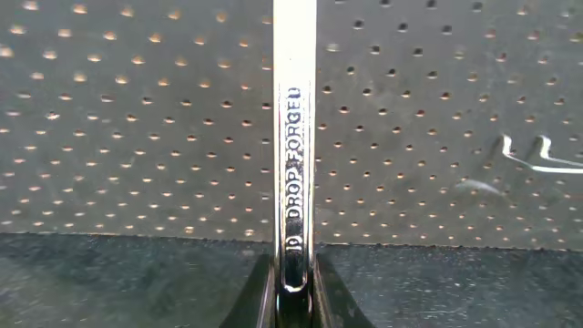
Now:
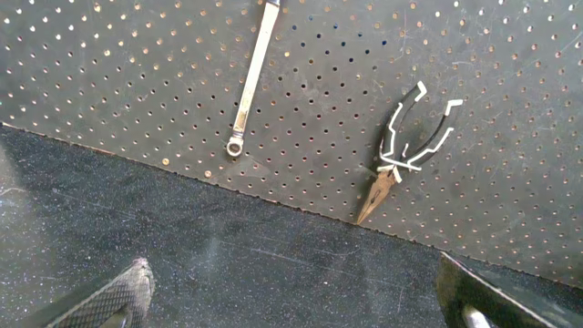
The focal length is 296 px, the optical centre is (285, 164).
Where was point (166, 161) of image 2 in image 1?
[189, 229]
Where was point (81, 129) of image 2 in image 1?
[66, 216]
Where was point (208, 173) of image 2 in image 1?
[249, 232]
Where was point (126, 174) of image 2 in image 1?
[143, 265]
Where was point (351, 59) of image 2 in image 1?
[446, 29]
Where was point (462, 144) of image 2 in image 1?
out of view
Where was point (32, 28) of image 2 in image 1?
out of view
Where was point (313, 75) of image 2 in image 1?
[382, 70]
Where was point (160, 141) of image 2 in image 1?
[174, 208]
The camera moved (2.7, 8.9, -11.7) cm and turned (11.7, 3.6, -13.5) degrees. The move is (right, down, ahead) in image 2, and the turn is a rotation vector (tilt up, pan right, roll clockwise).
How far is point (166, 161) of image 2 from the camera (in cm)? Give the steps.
Same point in image 1: (189, 229)
Lens distortion: small
Corrected for the turn = (189, 229) rotated by (-11.7, -3.6, 13.5) degrees = (140, 269)
Parallax in y = 269 - 161 = 108 px
Pixels from centre = 269 - 164 = 105 px
Depth = (focal length * move down - pixels from centre * move ahead) / parallax = (296 * 8.9 - 105 * (-11.7)) / 108 = (2634.4 - (-1228.5)) / 108 = 3862.9 / 108 = 35.8 cm
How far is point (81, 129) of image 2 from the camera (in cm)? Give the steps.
Same point in image 1: (66, 216)
Lens distortion: small
Corrected for the turn = (66, 216) rotated by (-11.7, -3.6, 13.5) degrees = (12, 224)
Parallax in y = 224 - 129 = 95 px
Pixels from centre = 224 - 164 = 60 px
Depth = (focal length * move down - pixels from centre * move ahead) / parallax = (296 * 8.9 - 60 * (-11.7)) / 95 = (2634.4 - (-702)) / 95 = 3336.4 / 95 = 35.1 cm
